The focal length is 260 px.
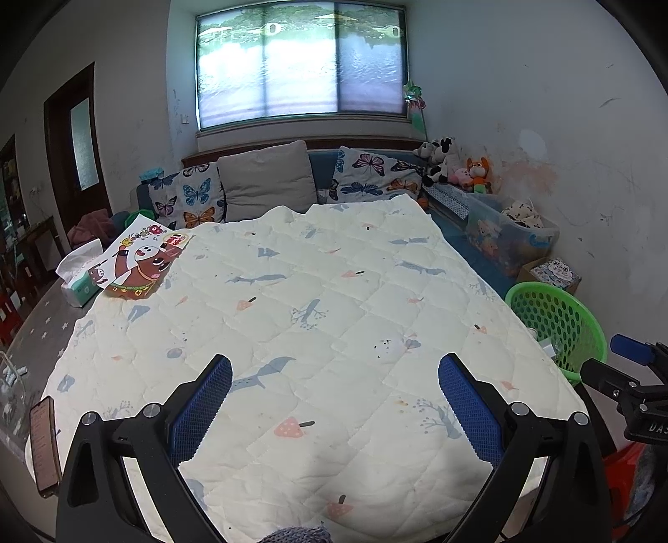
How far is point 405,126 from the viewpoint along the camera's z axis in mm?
2074

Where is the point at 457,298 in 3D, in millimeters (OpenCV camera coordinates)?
(194, 22, 368)

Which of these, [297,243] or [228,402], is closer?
[228,402]

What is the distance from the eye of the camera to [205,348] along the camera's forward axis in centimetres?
29.9

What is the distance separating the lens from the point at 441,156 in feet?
4.857

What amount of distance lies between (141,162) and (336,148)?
158.6cm

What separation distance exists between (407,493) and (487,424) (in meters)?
0.163

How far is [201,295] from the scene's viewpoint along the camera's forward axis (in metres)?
0.392

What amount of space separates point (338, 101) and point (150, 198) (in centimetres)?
185.3

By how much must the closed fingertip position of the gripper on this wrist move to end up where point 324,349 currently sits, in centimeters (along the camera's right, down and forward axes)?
(-1.1, 4.3, 16.9)

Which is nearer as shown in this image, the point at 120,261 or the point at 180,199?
the point at 120,261

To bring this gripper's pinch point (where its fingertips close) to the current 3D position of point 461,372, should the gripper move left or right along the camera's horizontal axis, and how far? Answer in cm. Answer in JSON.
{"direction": "right", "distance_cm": 5.1}

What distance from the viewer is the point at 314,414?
0.753 ft

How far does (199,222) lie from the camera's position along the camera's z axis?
142.9 cm

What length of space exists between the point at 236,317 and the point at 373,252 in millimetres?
279

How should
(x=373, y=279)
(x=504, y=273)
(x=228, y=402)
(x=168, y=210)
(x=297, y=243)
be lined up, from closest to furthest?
(x=228, y=402) → (x=373, y=279) → (x=297, y=243) → (x=504, y=273) → (x=168, y=210)

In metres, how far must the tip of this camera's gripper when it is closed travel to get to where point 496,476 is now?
0.100

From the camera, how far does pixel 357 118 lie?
2.015 m

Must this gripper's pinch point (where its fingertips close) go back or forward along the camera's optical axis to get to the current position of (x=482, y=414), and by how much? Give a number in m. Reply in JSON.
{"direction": "back", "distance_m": 0.063}

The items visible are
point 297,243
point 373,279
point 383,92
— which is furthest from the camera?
point 383,92

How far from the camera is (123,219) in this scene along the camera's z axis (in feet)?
4.588

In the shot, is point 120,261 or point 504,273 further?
point 504,273

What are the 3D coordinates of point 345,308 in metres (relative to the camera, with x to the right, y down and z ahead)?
(0.017, 0.034, 0.359)

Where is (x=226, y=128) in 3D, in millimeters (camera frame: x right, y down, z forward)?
(-991, -1444, 1922)

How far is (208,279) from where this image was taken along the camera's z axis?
429 millimetres

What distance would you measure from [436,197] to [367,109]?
1306mm

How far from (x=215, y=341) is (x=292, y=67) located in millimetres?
2538
